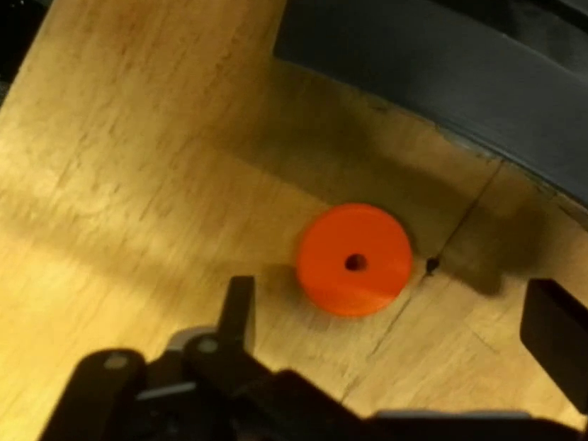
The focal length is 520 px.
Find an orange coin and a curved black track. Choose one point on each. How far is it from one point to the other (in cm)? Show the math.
Orange coin: at (354, 281), depth ≈ 16.7 cm
Curved black track: at (496, 105), depth ≈ 13.4 cm
Difference across the image ≈ 5.9 cm
Depth difference = 16.7 - 13.4 = 3.3 cm
Straight-line distance = √(difference across the image² + depth difference²) = √(5.9² + 3.3²) = 6.8 cm
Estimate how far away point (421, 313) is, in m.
0.18
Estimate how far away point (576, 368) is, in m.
0.13
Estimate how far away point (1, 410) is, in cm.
17.8
